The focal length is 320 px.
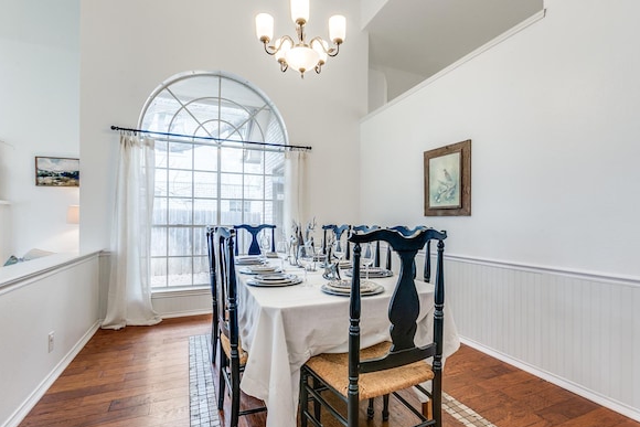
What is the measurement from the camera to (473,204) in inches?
116

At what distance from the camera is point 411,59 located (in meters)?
5.44

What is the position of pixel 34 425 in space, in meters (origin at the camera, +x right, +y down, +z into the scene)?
(-1.60, 1.19, 1.84)

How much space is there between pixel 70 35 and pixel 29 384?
15.7ft

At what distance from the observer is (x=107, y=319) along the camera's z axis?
3.45 m

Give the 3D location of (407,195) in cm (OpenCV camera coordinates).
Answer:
(107, -21, 384)

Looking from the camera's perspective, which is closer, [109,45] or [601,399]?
[601,399]

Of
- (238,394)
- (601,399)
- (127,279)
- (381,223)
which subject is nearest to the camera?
(238,394)

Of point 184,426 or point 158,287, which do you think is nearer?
point 184,426

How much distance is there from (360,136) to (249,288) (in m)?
3.60

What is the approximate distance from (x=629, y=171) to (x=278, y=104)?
3666mm

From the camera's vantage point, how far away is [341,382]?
135cm

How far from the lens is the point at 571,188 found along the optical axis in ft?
7.17

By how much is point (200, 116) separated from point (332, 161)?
1.85 m

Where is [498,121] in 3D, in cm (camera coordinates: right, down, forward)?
(155, -79, 272)

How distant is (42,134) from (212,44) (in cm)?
286

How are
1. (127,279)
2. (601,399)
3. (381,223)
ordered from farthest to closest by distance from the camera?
(381,223), (127,279), (601,399)

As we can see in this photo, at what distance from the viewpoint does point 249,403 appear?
6.72 ft

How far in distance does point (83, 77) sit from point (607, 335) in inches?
203

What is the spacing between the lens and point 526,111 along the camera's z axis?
2489 mm

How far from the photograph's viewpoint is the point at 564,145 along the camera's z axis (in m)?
2.23

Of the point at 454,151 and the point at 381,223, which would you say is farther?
the point at 381,223

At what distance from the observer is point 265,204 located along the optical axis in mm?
4427
